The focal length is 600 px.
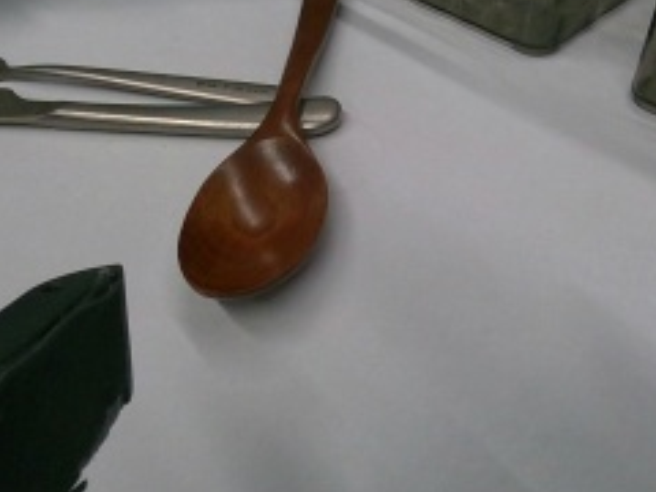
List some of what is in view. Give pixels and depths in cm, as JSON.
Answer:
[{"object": "spoon", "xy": [263, 192], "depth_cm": 17.6}]

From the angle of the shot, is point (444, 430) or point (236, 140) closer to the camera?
point (444, 430)

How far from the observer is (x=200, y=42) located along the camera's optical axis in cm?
25.8

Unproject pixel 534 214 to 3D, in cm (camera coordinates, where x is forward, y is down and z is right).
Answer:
(17.4, -0.9, 6.1)

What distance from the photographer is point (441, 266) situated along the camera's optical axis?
0.544ft

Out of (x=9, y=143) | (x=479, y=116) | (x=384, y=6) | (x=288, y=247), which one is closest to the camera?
(x=288, y=247)

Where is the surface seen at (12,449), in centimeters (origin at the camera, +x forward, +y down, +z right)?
(5.9, 2.0, -3.1)

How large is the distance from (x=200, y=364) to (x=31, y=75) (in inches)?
6.63

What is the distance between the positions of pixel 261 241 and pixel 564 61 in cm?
13.8

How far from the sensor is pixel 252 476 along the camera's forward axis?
135 millimetres

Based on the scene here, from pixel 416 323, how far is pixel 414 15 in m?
0.155

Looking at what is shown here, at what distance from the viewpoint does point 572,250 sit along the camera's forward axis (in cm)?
16.4

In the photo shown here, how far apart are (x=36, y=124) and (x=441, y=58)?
15.7 centimetres

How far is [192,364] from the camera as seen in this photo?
15.6 cm

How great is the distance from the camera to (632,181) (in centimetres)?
17.7

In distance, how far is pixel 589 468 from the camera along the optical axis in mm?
126

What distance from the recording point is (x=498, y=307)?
155mm
